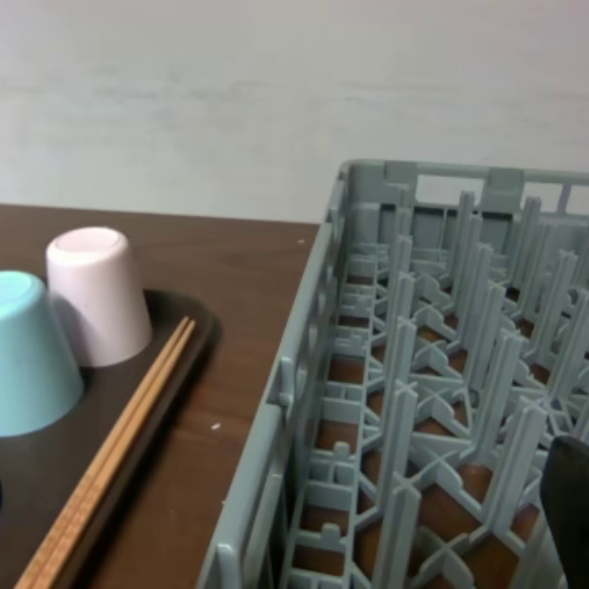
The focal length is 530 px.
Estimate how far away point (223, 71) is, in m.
0.557
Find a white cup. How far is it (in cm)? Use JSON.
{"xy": [94, 278], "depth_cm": 35.7}
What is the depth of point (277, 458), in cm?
20.6
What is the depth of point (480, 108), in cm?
53.0
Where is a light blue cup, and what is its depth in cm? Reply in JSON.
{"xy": [18, 378], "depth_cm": 31.2}
